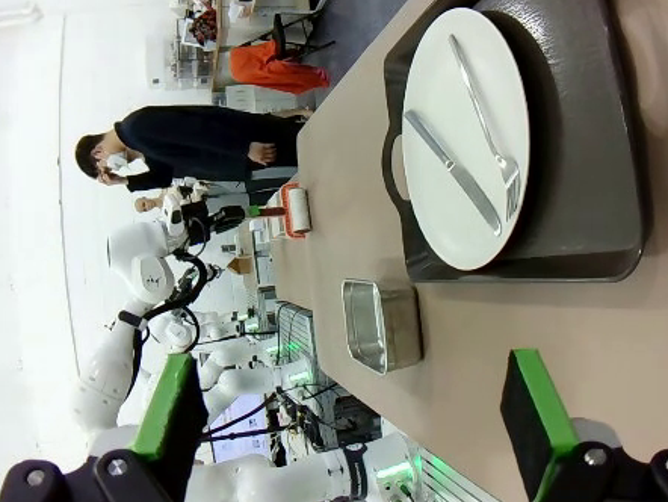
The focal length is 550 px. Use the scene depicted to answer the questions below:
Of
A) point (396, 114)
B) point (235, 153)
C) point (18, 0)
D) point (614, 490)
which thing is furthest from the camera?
point (18, 0)

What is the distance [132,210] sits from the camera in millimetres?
4300

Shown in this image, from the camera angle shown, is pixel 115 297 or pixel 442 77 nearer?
pixel 442 77

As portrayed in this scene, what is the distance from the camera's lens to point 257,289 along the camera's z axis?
444.8cm

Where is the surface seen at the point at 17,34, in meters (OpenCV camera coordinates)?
(-2.774, -1.824, 3.918)

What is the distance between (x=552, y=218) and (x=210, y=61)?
177.58 inches

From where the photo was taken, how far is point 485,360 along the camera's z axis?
1.832 feet

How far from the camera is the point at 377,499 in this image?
113.4cm

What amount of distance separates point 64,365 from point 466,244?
14.102 ft

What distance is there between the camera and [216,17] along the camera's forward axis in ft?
12.405

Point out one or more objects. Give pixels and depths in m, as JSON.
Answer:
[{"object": "plate", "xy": [469, 136], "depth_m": 0.520}]

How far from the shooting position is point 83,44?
413.0cm

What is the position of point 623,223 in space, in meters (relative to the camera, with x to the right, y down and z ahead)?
(0.201, -0.018, 0.343)

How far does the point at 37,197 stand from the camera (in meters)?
3.992

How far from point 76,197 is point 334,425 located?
3.025 meters

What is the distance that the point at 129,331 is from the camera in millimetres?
1076

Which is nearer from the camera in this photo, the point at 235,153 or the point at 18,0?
the point at 235,153

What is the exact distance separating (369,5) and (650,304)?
3.189 meters
